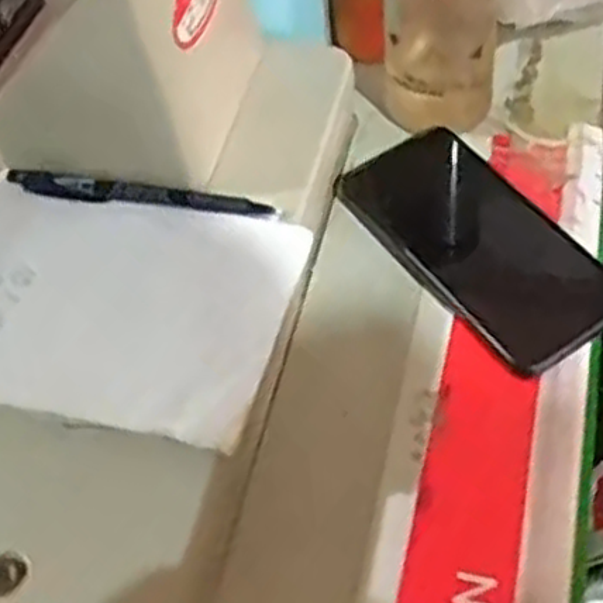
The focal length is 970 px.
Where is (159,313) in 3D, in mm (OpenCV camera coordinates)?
(-66, 5, 458)

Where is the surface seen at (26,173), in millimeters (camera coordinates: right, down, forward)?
(-139, -65, 502)

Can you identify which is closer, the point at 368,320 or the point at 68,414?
the point at 68,414

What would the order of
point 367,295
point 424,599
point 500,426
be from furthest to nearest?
point 367,295 → point 500,426 → point 424,599

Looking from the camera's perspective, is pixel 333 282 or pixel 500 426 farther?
pixel 333 282

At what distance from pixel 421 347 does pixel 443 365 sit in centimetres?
1.6

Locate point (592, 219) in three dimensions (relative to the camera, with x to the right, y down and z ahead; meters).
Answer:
(0.164, -0.046, 0.536)

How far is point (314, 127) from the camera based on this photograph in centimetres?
55.4

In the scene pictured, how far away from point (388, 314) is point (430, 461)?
0.09m

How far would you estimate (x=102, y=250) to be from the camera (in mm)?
479

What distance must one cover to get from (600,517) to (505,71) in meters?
0.60

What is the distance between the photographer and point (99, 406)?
42.6cm

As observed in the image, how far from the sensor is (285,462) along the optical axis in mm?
465

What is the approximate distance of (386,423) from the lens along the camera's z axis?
47.8 cm

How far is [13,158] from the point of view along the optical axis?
50.0cm

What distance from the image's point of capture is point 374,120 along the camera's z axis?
59.8 centimetres

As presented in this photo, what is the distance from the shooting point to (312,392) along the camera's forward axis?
19.25 inches

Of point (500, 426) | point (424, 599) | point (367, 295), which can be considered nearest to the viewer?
point (424, 599)

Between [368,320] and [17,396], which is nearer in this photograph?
[17,396]

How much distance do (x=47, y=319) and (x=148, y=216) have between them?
0.236 feet

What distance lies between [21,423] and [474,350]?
21.8 cm

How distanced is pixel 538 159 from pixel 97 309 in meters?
0.27

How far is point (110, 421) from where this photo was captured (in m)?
0.42
